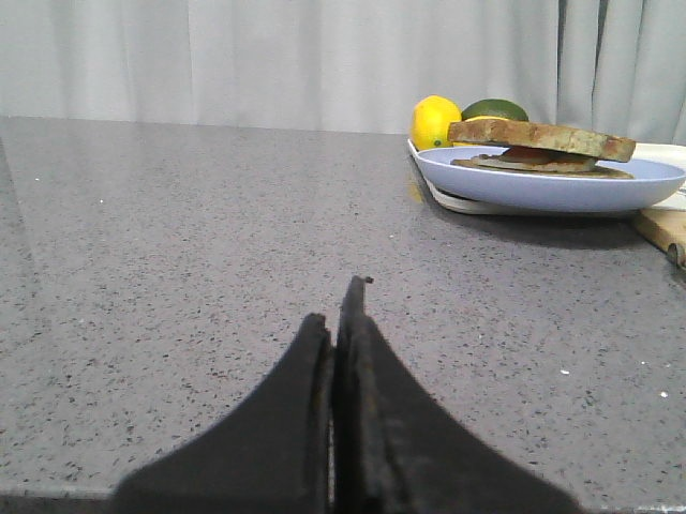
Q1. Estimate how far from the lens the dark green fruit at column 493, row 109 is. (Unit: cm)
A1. about 63.4 centimetres

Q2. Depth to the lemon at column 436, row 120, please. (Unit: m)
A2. about 0.626 metres

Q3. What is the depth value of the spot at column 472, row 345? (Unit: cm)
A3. about 27.8 centimetres

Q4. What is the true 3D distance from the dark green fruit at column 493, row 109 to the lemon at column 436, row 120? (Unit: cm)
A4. about 7.1 centimetres

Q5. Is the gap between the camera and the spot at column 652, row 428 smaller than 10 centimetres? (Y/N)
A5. N

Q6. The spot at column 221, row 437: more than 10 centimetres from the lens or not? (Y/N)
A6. N

